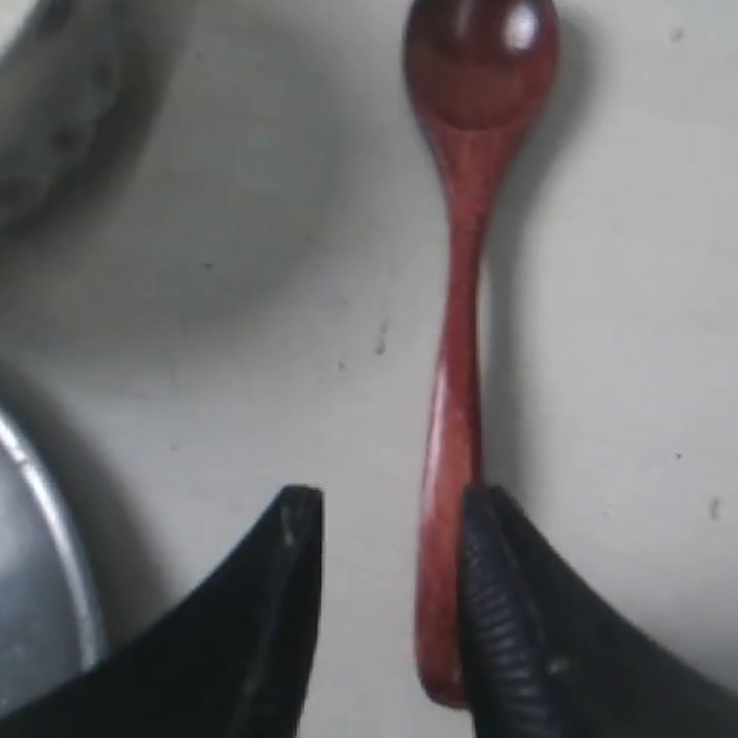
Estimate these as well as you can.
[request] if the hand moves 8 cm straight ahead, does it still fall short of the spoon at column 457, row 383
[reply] Nope.
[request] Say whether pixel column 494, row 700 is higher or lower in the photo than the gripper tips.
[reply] Lower.
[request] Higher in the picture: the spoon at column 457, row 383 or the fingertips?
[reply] The spoon at column 457, row 383.
